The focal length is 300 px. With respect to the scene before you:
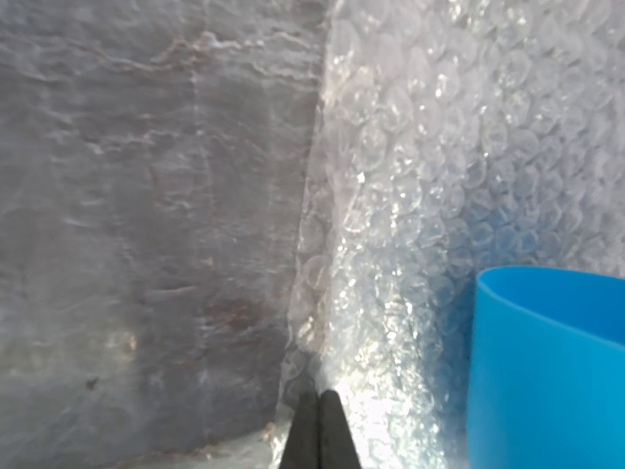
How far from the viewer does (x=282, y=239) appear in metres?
0.083

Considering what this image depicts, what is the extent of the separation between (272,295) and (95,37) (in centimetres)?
6.9

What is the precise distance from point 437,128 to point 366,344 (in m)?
0.067

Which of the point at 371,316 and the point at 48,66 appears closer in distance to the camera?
the point at 48,66

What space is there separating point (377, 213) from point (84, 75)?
77 mm

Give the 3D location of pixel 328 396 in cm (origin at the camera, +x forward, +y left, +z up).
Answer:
(8.8, -0.5, -4.5)

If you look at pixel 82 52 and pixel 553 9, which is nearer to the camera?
pixel 82 52

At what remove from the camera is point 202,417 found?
3.45 inches

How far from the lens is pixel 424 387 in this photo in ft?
0.362

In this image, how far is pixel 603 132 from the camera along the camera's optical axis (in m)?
0.104

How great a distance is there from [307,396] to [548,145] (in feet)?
0.355

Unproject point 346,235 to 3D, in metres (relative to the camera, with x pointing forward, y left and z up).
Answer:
(0.088, -0.010, 0.000)

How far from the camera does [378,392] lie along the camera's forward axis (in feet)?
0.342

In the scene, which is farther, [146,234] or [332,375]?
[332,375]

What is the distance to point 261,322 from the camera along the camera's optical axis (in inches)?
3.41

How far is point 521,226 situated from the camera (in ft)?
0.343

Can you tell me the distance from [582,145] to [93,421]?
17.1 cm

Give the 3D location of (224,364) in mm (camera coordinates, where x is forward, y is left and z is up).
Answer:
(86, 25, -35)

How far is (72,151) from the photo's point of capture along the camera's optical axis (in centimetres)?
6.6

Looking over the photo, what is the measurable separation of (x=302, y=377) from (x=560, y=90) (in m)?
0.118

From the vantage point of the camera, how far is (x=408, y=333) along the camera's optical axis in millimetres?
103
